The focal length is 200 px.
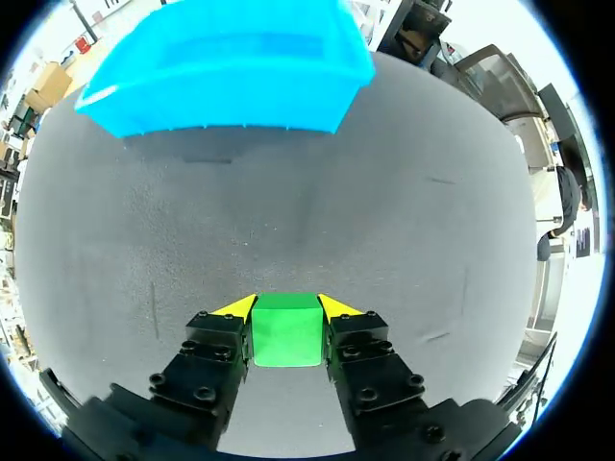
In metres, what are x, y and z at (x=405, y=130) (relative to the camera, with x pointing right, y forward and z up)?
(0.106, 0.160, 0.091)

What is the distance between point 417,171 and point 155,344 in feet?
0.903

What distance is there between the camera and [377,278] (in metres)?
0.141

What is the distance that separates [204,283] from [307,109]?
14.1cm

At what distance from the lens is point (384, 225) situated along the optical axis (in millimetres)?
146

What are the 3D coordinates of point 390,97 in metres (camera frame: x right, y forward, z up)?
(0.097, 0.164, 0.131)

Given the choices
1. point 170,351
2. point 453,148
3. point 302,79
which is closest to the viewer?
point 302,79

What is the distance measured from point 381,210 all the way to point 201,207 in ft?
0.440

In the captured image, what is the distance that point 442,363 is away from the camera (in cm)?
13.6

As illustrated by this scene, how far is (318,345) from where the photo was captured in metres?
0.093

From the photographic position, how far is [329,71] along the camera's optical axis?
0.272 feet

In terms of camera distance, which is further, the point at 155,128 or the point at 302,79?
the point at 155,128

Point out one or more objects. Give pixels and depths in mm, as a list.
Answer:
- green cube (285, 330): 95 mm
- blue box (225, 71): 81 mm

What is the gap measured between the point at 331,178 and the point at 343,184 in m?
0.011

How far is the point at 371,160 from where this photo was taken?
0.497 ft

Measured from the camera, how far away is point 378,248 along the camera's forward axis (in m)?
0.144

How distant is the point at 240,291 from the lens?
0.433ft
